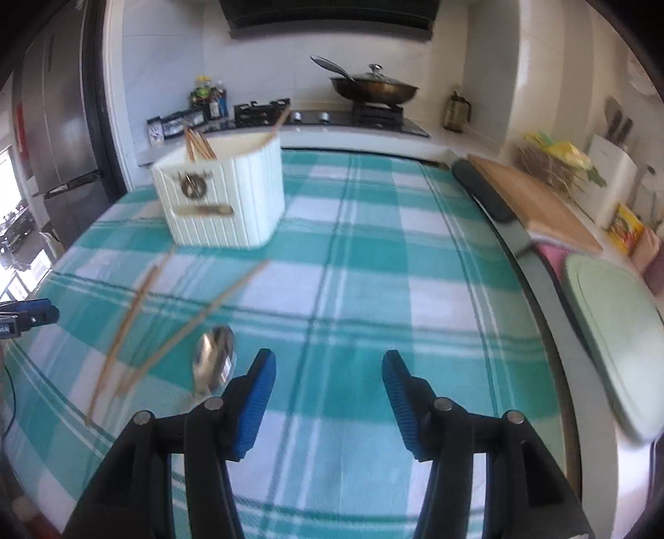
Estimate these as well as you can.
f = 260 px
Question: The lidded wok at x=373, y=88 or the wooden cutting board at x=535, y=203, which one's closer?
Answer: the wooden cutting board

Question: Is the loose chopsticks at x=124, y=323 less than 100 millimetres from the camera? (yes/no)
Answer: no

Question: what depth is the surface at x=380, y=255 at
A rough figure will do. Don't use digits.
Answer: three hundred nineteen millimetres

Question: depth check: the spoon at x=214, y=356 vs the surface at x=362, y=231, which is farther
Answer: the surface at x=362, y=231

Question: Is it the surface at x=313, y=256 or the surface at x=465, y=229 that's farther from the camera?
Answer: the surface at x=465, y=229

